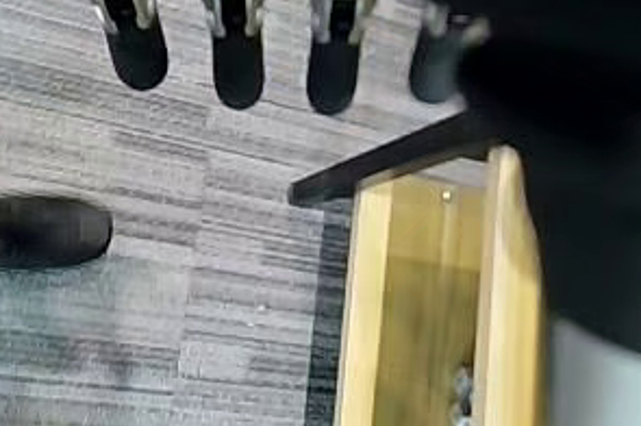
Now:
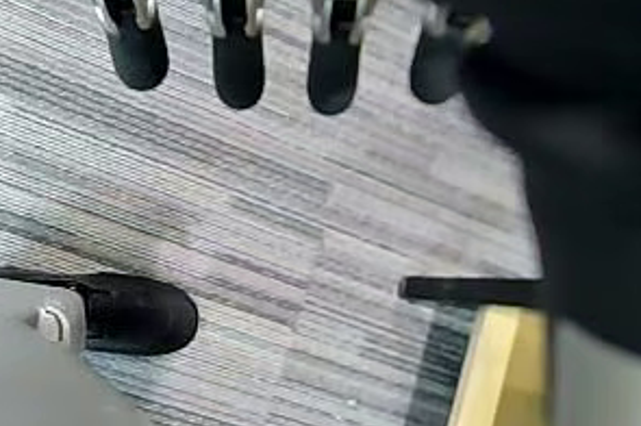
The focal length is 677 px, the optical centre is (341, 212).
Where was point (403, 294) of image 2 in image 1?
[292, 200]
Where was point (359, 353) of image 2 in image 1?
[261, 261]
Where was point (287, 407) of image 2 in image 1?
[201, 322]
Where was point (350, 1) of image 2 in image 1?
on the gripper
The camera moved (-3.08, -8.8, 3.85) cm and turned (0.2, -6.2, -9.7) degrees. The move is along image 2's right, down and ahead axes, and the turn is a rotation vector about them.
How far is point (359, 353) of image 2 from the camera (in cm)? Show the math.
Same point in image 1: (261, 261)
Lens distortion: small
Corrected for the turn = (261, 261) rotated by (-0.2, 6.2, 9.7) degrees = (327, 255)
Shift in y = 255 - 353 = -98 px
Pixels from centre = 255 - 212 = 43 px
Depth = (focal length * move down - pixels from centre * move ahead) / shift = (677 * (-8.8) - 43 * 3.85) / (-98) = (-5957.6 - 165.55) / (-98) = -6123.15 / (-98) = 62.5 cm
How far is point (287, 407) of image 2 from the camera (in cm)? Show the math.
Same point in image 1: (201, 322)
Lens distortion: small
Corrected for the turn = (201, 322) rotated by (-0.2, 6.2, 9.7) degrees = (259, 304)
Shift in y = 304 - 407 = -103 px
Pixels from centre = 304 - 212 = 92 px
Depth = (focal length * move down - pixels from centre * move ahead) / shift = (677 * (-8.8) - 92 * 3.85) / (-103) = (-5957.6 - 354.2) / (-103) = -6311.8 / (-103) = 61.3 cm
